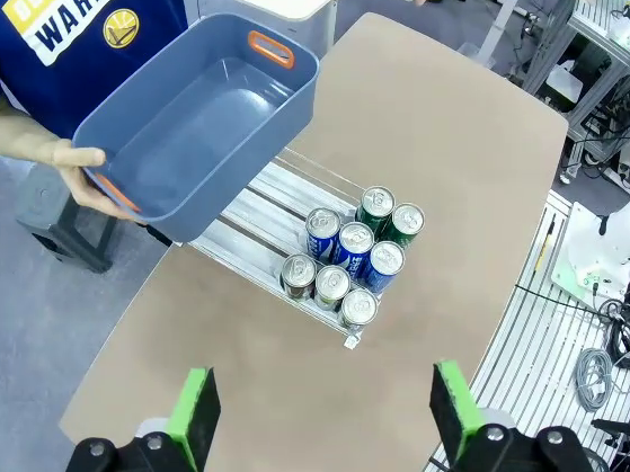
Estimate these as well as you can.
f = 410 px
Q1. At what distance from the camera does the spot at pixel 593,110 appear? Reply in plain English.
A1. The camera is separated from the spot at pixel 593,110 by 1.63 metres.

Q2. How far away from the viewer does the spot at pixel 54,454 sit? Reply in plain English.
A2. Seen from the camera, the spot at pixel 54,454 lies at a depth of 1.34 metres.

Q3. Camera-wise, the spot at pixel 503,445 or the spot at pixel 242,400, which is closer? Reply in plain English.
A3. Between the spot at pixel 242,400 and the spot at pixel 503,445, the nearer to the camera turns out to be the spot at pixel 503,445.

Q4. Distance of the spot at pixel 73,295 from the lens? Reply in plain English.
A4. Measured from the camera, the spot at pixel 73,295 is 1.60 metres away.

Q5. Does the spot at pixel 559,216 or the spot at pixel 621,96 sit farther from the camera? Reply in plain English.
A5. In this photo, of the spot at pixel 559,216 and the spot at pixel 621,96, the more distant one is the spot at pixel 621,96.

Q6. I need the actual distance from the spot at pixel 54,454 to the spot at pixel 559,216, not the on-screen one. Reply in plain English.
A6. The spot at pixel 559,216 lies at a distance from the spot at pixel 54,454 of about 2.10 metres.

